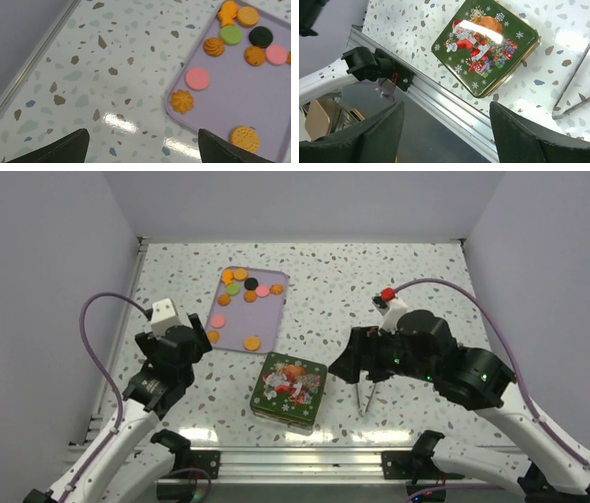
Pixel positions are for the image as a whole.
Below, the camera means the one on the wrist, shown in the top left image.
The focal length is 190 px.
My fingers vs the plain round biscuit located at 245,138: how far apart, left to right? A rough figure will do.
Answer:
159 mm right
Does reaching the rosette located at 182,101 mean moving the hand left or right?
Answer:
right
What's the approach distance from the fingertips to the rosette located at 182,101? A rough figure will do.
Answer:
138 mm
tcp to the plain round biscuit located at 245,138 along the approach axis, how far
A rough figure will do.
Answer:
80 mm
